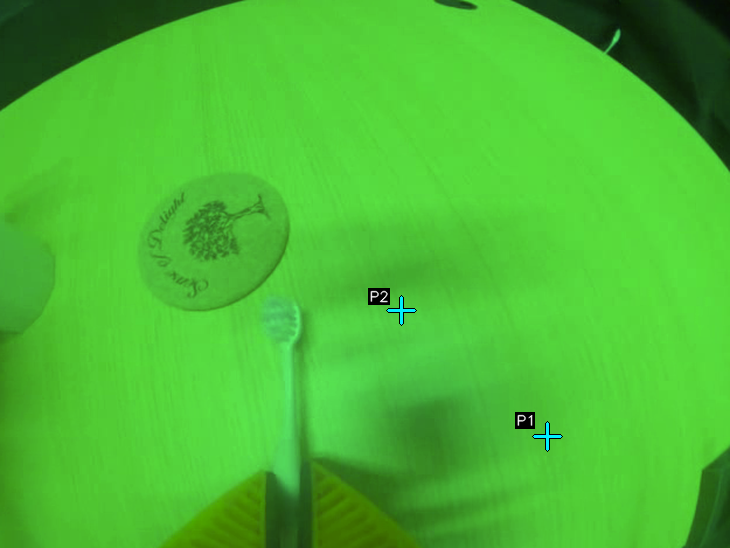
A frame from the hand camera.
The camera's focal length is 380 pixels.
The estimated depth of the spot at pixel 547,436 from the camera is 6.2 in.
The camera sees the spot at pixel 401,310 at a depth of 7.4 in.
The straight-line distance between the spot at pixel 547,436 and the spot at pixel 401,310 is 4.0 in.
